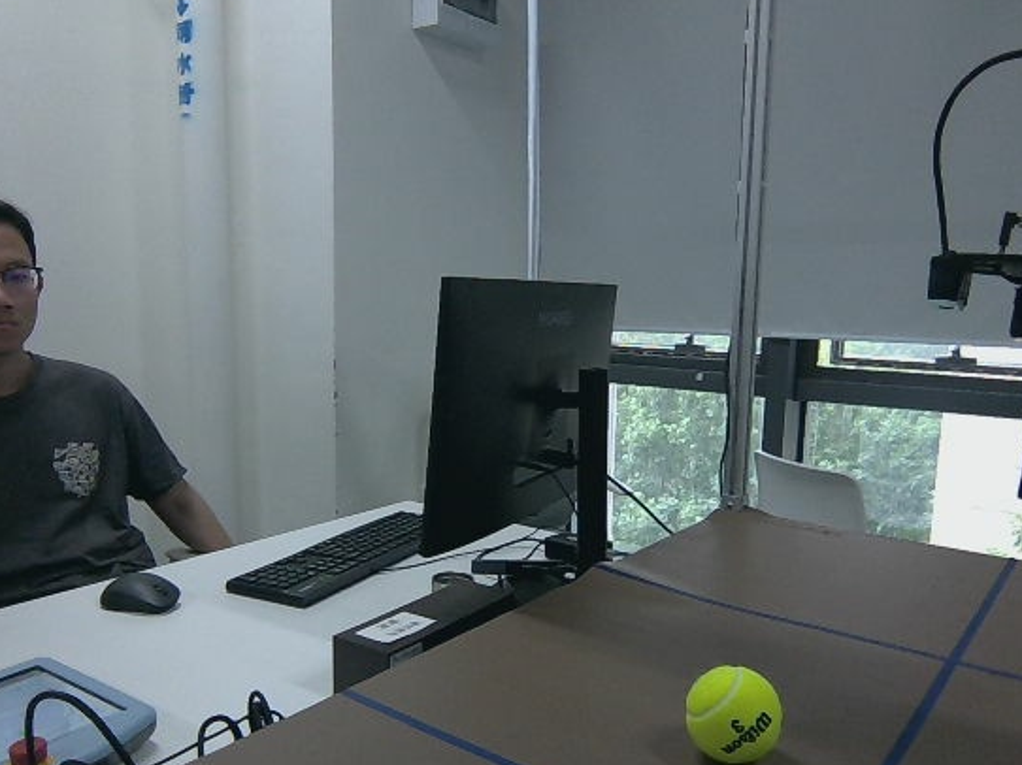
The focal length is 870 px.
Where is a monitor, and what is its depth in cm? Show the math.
Location: (517, 441)
Opposite edges: (515, 521), (528, 282)
Size in the image = √((528 − 515)² + (521 − 282)²) = 239 px
Physical size ≈ 31.3 cm
Distance from the camera = focal length × physical size / size in the image = 870 × 31.3 / 239 = 113.9 cm
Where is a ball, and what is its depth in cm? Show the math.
Location: (734, 713)
Opposite edges: (734, 667), (734, 764)
Size in the image = 764 − 667 = 97 px
Physical size ≈ 6.5 cm
Distance from the camera = focal length × physical size / size in the image = 870 × 6.5 / 97 = 58.3 cm
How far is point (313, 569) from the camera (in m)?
1.286
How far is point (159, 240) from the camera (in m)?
2.408
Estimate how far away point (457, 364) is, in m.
0.960
